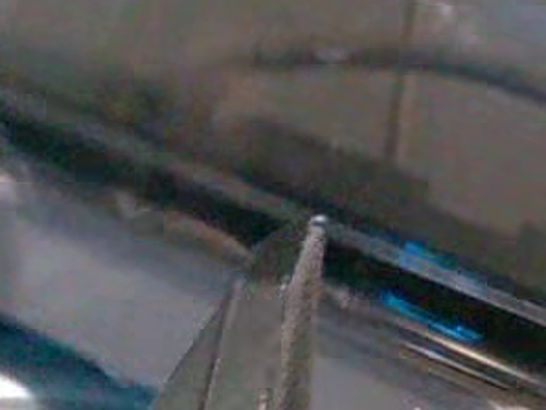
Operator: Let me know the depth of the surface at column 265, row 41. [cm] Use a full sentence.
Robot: From where the picture was taken, the surface at column 265, row 41 is about 29.0 centimeters away.
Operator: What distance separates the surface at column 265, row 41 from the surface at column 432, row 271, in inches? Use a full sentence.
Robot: A string stretched from the surface at column 265, row 41 to the surface at column 432, row 271 would measure 4.3 inches.
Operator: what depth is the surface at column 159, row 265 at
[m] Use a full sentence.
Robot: The surface at column 159, row 265 sits 0.295 meters from the camera.
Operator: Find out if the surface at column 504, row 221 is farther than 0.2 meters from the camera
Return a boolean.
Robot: True
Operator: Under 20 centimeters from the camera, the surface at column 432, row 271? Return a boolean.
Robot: False
